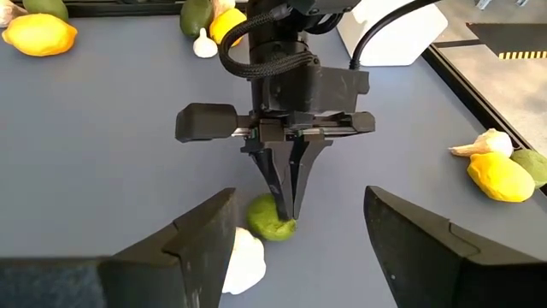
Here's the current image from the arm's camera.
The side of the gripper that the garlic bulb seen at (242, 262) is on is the left.
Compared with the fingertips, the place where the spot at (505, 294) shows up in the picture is lower.
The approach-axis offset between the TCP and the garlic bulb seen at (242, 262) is 10 cm.
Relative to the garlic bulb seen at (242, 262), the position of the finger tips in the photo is higher.
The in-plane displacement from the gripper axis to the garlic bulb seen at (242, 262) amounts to 4 cm left and 12 cm down.
